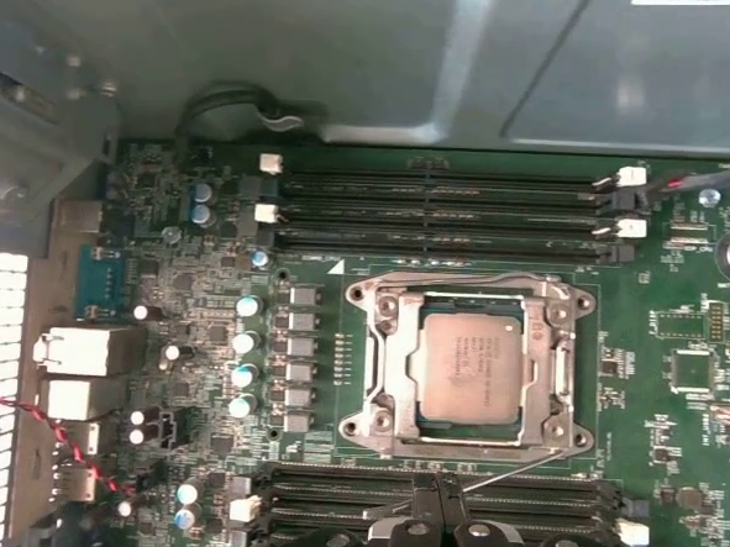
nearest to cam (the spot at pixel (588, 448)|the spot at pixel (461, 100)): the spot at pixel (461, 100)
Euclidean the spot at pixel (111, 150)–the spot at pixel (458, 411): 6.4 in
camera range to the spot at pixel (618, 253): 7.2 in
